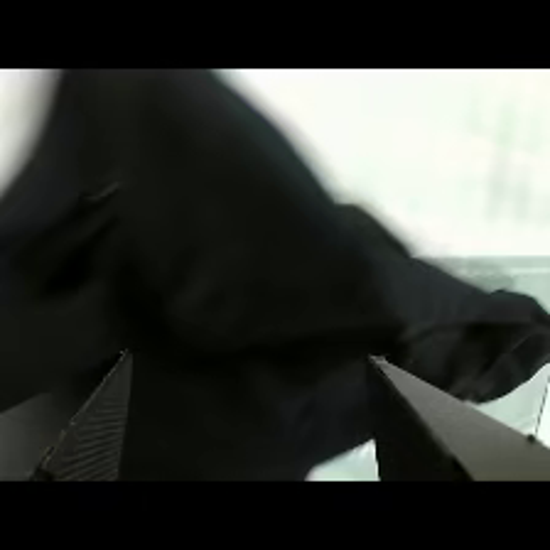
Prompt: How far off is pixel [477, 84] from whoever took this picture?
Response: 21.5 in

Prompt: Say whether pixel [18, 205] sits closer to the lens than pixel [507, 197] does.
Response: Yes

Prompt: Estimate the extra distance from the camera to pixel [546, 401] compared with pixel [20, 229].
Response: 22.9 in

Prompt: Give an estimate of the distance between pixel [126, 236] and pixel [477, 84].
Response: 15.4 in

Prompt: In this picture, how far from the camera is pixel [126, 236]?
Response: 12.5 in

